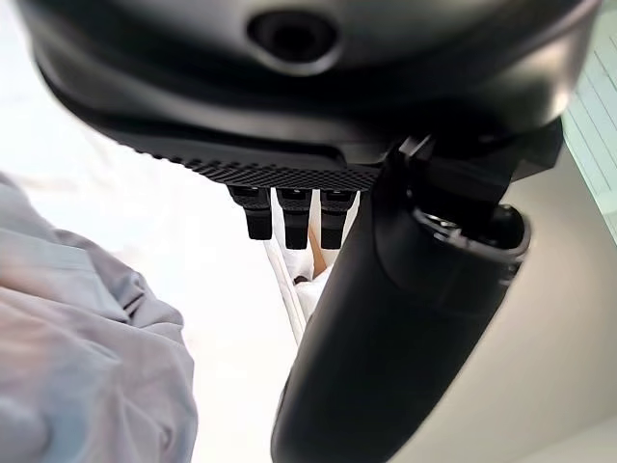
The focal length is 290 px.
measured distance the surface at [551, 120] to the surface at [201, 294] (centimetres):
38.0
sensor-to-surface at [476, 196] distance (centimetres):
6.3
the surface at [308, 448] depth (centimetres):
8.8
